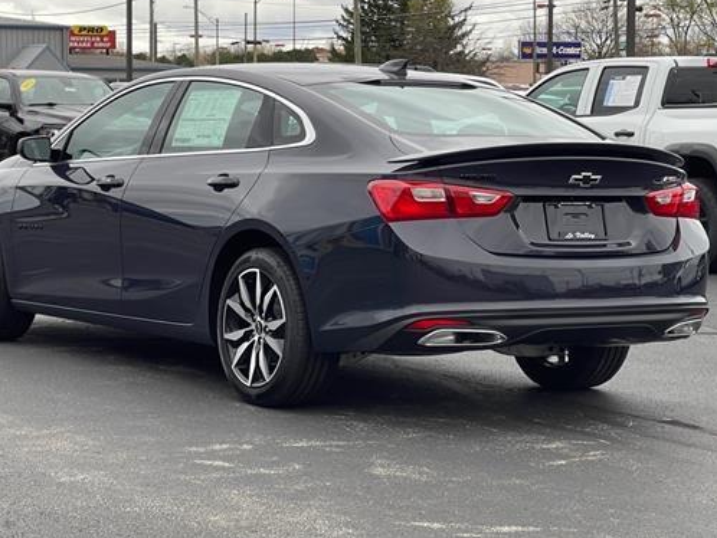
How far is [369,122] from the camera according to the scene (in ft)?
23.3

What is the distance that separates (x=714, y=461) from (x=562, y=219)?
4.00ft

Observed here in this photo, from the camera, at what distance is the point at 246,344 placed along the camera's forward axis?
7259 millimetres

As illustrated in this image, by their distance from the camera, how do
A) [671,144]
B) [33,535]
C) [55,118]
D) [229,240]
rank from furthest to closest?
[55,118], [671,144], [229,240], [33,535]

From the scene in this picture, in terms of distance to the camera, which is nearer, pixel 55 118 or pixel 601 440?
pixel 601 440

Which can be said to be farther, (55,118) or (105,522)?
(55,118)

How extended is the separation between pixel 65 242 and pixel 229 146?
1.42 metres

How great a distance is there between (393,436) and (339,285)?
690 mm

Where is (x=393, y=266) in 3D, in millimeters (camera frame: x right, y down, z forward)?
(148, -9, 6592)

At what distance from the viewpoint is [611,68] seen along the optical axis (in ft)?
50.2

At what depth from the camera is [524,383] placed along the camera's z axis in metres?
8.16

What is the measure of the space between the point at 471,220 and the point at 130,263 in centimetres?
221

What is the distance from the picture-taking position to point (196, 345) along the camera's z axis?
369 inches

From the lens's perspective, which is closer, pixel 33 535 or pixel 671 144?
pixel 33 535

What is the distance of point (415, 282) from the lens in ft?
21.5

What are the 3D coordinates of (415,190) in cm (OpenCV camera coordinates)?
(24, -33, 658)

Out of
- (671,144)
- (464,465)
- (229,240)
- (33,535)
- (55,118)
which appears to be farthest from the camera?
(55,118)

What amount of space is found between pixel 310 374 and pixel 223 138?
1.39m

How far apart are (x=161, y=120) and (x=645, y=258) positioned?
8.86 feet

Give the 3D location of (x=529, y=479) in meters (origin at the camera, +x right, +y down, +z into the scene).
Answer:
(0.64, 0.79, 5.88)

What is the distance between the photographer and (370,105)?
737 centimetres

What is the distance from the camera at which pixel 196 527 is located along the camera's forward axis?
206 inches

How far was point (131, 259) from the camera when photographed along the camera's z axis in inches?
316
